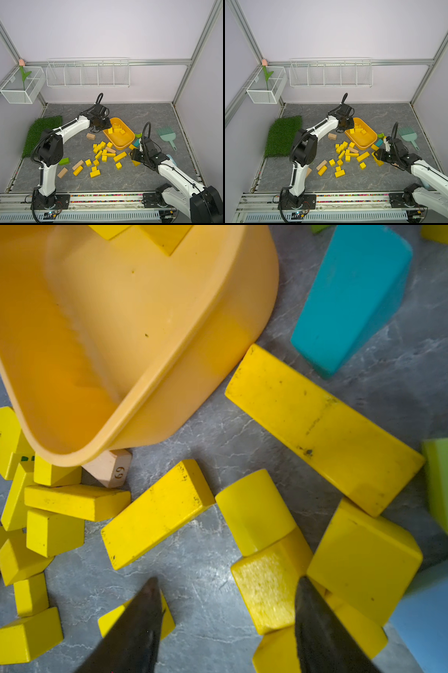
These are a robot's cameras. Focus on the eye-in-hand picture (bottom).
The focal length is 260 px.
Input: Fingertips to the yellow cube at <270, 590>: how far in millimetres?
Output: 29 millimeters
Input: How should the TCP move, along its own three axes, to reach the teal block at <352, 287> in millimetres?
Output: right: 48 millimeters / up: 92 millimeters / forward: 53 millimeters
